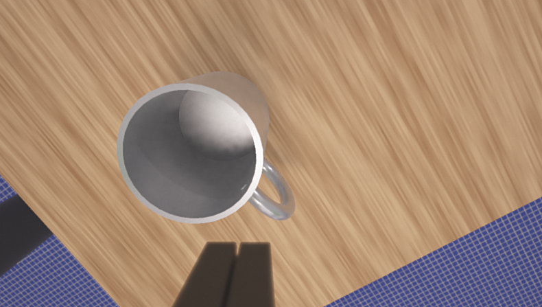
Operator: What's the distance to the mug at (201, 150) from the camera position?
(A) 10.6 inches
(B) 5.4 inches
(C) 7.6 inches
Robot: (A) 10.6 inches
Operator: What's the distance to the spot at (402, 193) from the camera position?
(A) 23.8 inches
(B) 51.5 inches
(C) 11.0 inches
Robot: (C) 11.0 inches
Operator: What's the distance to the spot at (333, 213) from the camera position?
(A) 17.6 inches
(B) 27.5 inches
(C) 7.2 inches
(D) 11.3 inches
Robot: (D) 11.3 inches
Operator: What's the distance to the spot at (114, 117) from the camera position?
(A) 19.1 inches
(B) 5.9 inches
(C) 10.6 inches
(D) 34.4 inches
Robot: (C) 10.6 inches
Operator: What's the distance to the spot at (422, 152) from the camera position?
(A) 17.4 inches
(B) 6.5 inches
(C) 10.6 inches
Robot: (C) 10.6 inches
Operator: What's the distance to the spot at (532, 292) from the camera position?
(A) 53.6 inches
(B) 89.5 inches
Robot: (A) 53.6 inches
